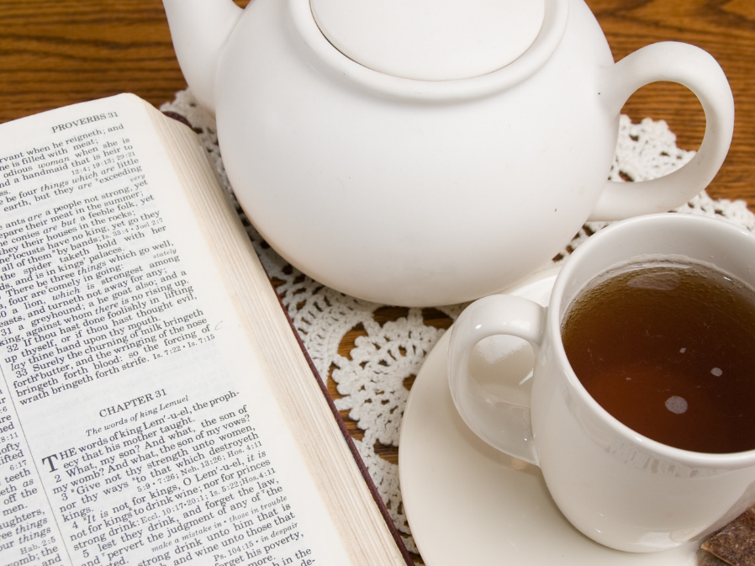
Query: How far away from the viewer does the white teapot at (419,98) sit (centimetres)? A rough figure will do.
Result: 44
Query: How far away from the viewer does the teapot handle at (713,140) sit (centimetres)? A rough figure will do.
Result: 48
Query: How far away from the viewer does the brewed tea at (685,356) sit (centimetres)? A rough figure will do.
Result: 46
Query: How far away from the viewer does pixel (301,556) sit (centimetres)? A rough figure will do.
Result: 45
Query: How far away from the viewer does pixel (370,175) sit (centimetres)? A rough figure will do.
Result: 45
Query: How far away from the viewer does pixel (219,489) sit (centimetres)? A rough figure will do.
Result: 46
